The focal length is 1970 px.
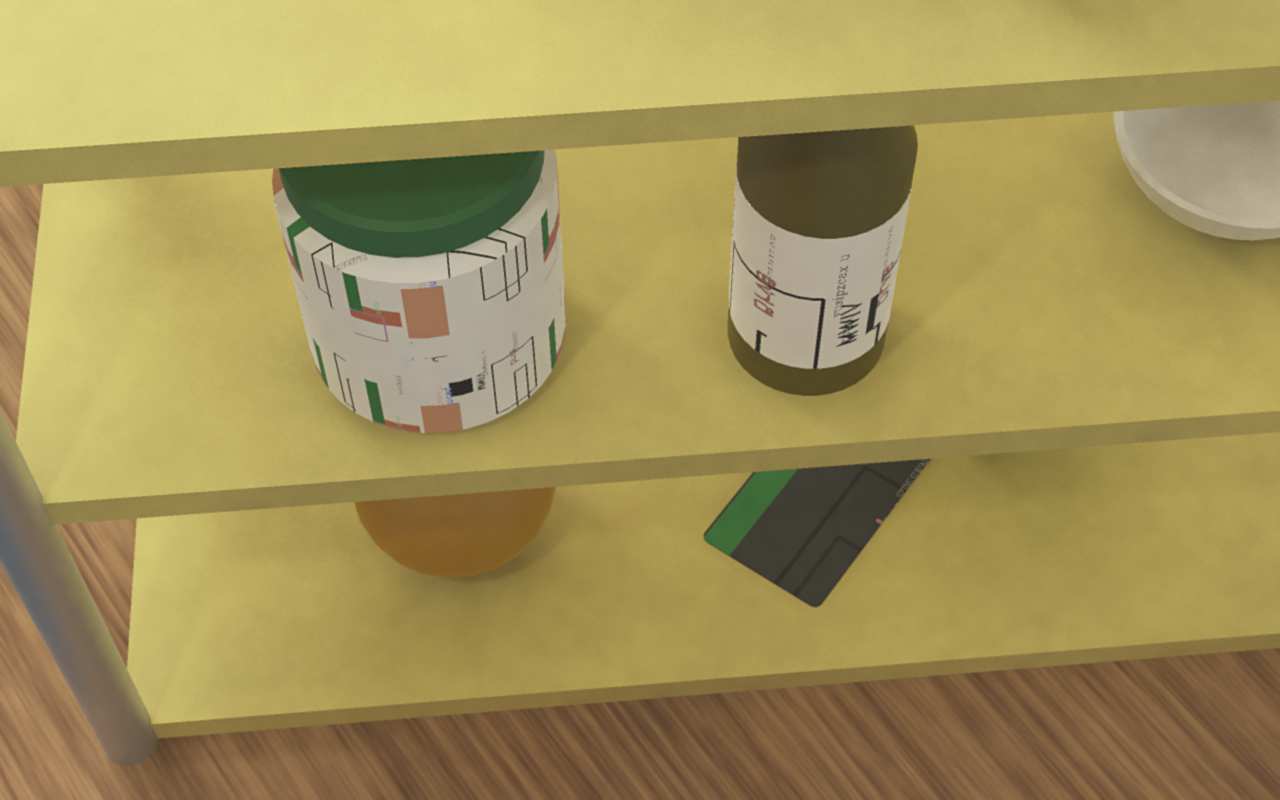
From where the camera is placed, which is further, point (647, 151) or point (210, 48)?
point (647, 151)

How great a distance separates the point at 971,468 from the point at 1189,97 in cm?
31.4

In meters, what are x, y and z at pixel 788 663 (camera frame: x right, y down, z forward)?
(0.055, 0.098, 0.735)

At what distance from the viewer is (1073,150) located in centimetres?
67.0

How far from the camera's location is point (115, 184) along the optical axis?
0.662m

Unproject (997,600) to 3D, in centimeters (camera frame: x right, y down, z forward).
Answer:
(13.6, 7.6, 74.9)

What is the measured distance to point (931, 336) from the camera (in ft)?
2.054

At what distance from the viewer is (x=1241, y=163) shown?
66.1 cm

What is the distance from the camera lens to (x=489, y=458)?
1.971 ft

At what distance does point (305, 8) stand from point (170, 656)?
12.87 inches

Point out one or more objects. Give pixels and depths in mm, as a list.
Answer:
- card [809,521]: 768 mm

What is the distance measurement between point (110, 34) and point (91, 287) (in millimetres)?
168

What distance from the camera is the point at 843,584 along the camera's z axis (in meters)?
0.753

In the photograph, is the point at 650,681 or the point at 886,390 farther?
the point at 650,681

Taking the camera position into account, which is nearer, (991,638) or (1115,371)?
(1115,371)

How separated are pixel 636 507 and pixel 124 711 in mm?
208

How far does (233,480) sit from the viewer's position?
59.7 cm

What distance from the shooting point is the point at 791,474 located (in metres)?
0.780
